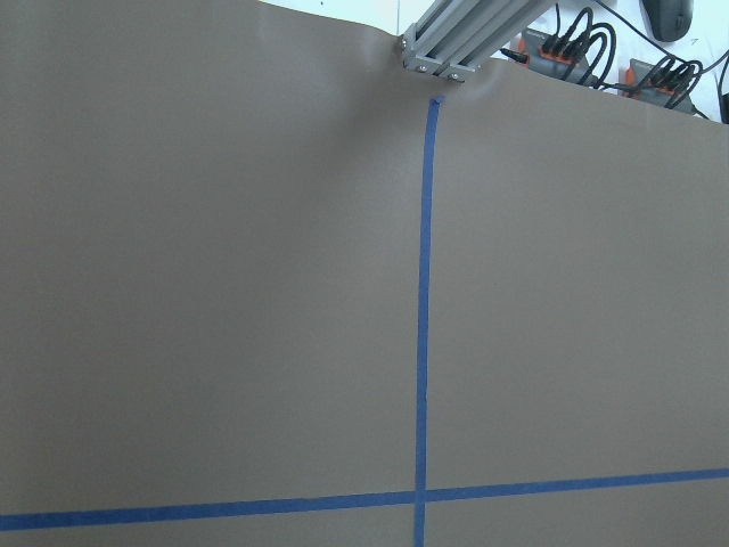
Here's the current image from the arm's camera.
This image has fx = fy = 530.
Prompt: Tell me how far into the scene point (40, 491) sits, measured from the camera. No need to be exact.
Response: I'd estimate 351 mm.

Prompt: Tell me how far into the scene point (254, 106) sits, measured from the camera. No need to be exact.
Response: I'd estimate 425 mm.

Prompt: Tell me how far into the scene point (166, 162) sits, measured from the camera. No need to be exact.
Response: I'd estimate 398 mm.

